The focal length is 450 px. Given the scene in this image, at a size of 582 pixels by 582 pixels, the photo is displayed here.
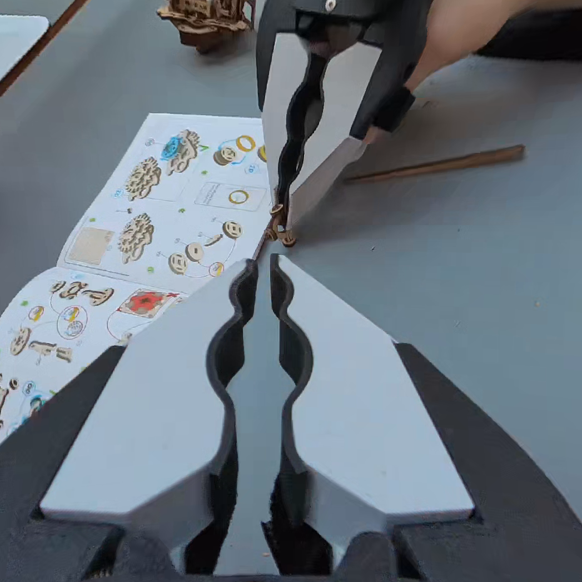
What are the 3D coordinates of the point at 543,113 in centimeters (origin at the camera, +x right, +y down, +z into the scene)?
(15.6, -11.1, 29.3)

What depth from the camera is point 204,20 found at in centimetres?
37.4

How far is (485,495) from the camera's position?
0.07 m

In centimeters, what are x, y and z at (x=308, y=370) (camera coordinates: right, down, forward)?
(0.3, 1.6, 9.0)

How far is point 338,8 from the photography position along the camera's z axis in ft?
0.72

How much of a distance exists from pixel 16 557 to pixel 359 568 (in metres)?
0.04

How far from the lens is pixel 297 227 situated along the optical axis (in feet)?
0.93

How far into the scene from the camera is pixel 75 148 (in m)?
0.37

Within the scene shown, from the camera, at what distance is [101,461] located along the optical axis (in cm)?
6.9

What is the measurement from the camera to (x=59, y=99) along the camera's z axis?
0.41m

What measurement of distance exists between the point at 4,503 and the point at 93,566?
18 millimetres

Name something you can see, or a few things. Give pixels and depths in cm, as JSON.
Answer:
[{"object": "open instruction booklet", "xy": [137, 229], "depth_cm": 30.0}, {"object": "built wooden ship model", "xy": [200, 1], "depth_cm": 35.3}, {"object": "thin wooden stick", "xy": [438, 165], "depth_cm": 28.1}]

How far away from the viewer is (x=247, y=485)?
8.30 inches
